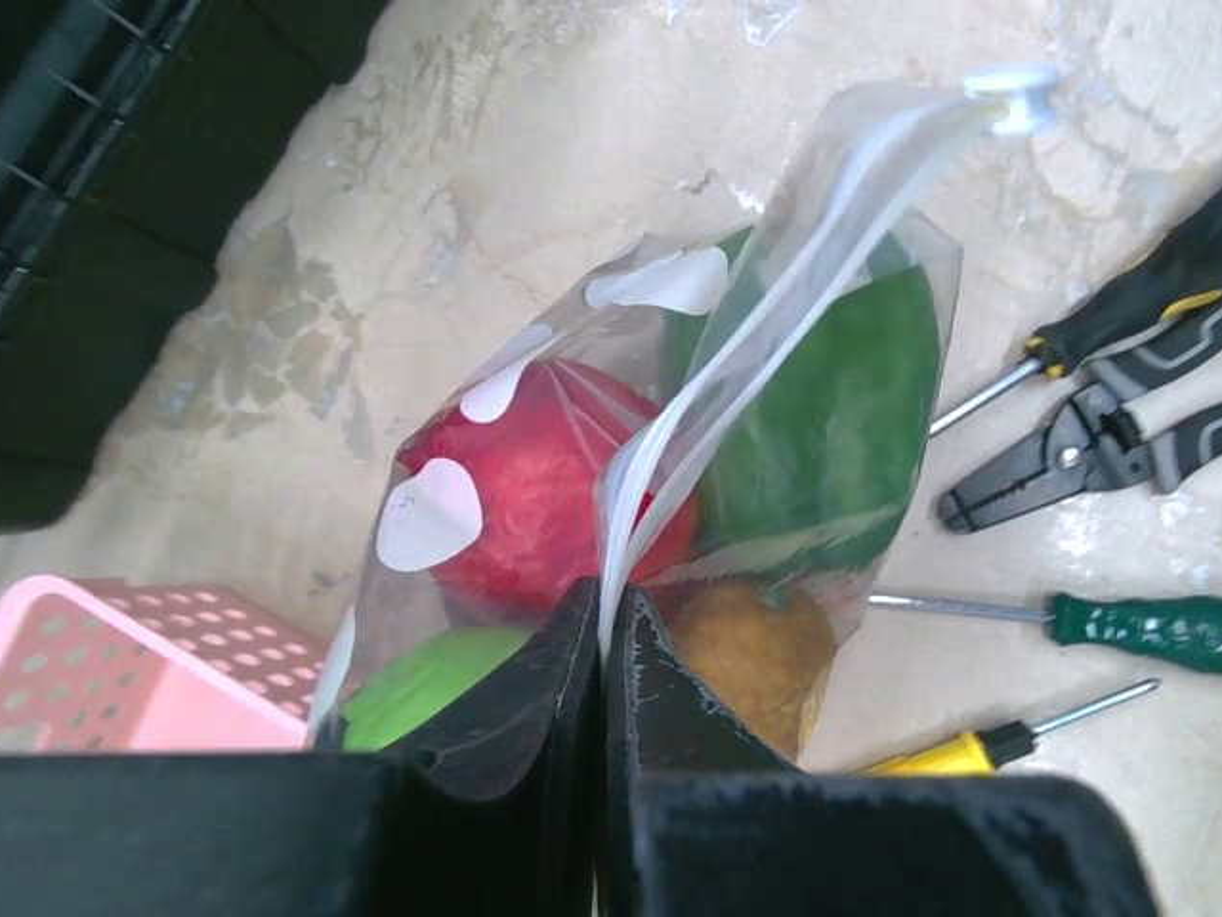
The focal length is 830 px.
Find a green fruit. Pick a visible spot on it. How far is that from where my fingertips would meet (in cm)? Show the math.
Where the fingertips would meet: pixel (613, 599), depth ≈ 14.8 cm
Green fruit: pixel (443, 667), depth ≈ 15.2 cm
Forward = object depth - fingertip depth = 15.2 - 14.8 = 0.4 cm
Right of the fingertips ≈ -3.1 cm
Down from the fingertips ≈ 1.3 cm
Distance = sqrt(forward^2 + right^2 + down^2) = sqrt(0.4^2 + (-3.1)^2 + 1.3^2) = 3.4 cm
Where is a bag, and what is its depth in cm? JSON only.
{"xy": [674, 449], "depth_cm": 13.0}
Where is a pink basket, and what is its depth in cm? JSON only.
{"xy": [117, 667], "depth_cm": 32.6}
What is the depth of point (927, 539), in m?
0.31
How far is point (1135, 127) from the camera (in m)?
0.31
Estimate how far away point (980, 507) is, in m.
0.30
